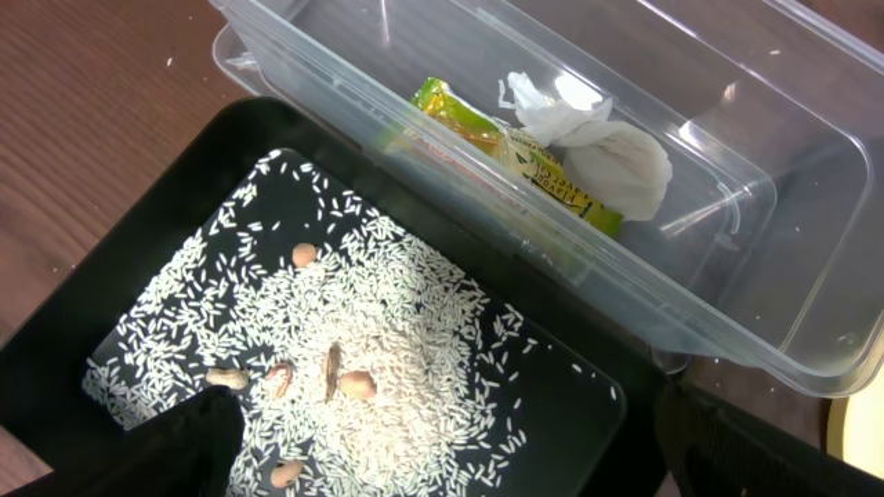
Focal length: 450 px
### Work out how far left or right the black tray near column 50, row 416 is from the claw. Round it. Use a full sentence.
The lateral offset of the black tray near column 50, row 416 from the gripper fingertips is 7 in to the left.

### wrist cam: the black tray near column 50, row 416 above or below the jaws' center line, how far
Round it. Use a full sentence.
From the hand camera's perspective, the black tray near column 50, row 416 is offset from the gripper centerline by 4 in down.

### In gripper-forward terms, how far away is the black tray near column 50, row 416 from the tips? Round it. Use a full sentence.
Along where the gripper points, the separation between its tips and the black tray near column 50, row 416 is 3 in.

